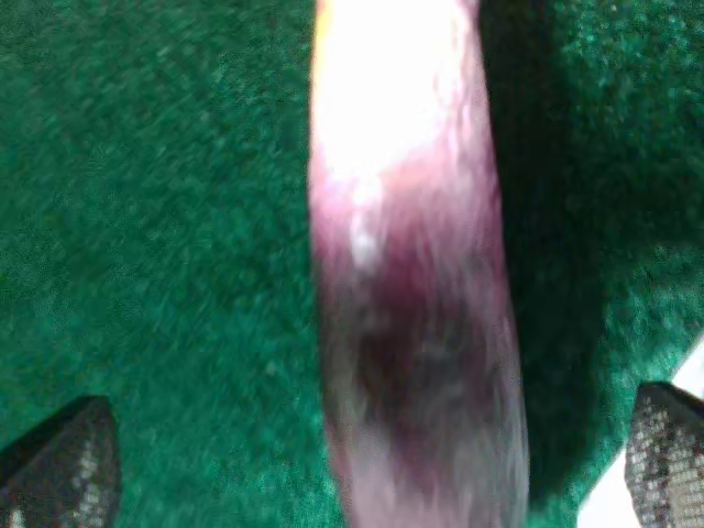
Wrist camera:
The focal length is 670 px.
farther item, the spot at [439, 45] vs the spot at [653, 260] - the spot at [653, 260]
measured depth of the spot at [453, 106] - 0.103 m
est. distance the spot at [442, 52] to the spot at [439, 45] - 0.001 m
more distant of the spot at [393, 37] / the spot at [562, 76] - the spot at [562, 76]
distance camera to the spot at [442, 52] - 0.102 m
measured distance the spot at [459, 144] to the spot at [562, 76] - 0.041 m
Euclidean distance the spot at [453, 106] to the spot at [653, 260] - 0.064 m
